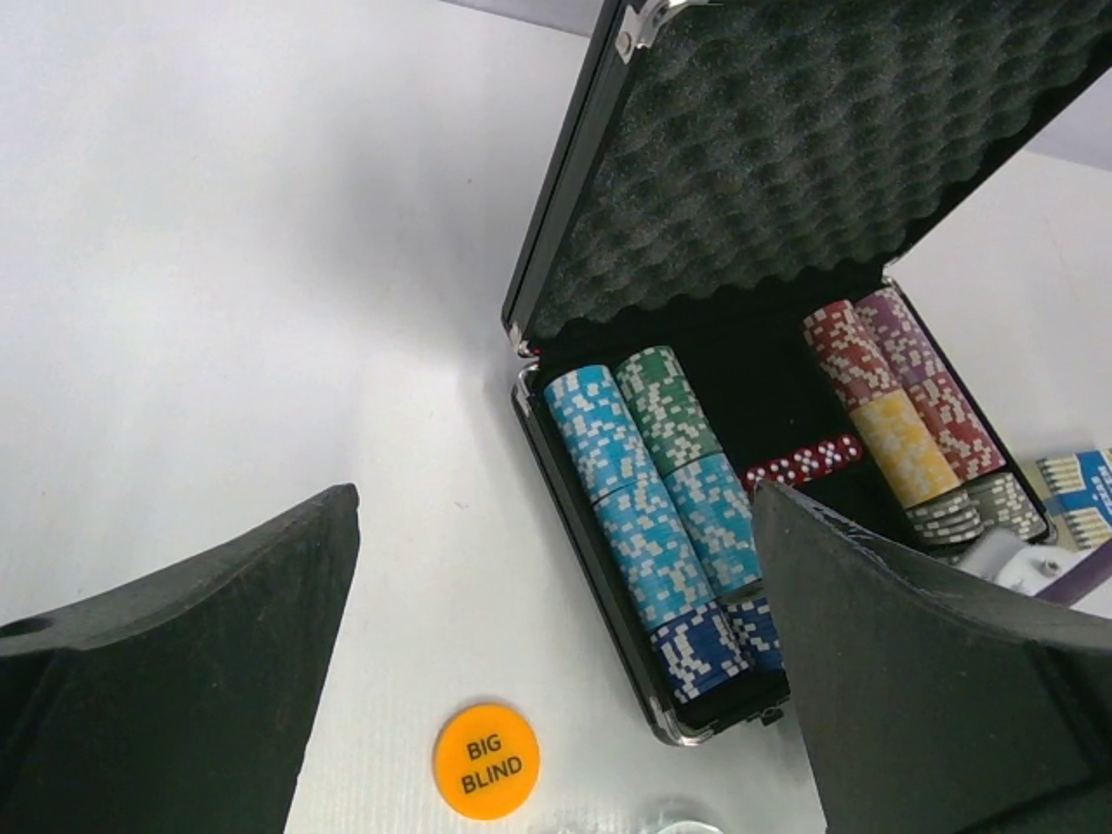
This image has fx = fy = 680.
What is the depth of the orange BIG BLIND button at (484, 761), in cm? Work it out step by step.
Actual size ≈ 4.9 cm
Edge pixels: (435, 761), (539, 761)
Apparent size = 539 - 435 = 104 px
Distance = focal length × actual size / apparent size = 680 × 4.9 / 104 = 32.0 cm
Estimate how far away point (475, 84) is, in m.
0.499
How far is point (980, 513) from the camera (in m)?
0.410
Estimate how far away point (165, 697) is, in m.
0.078
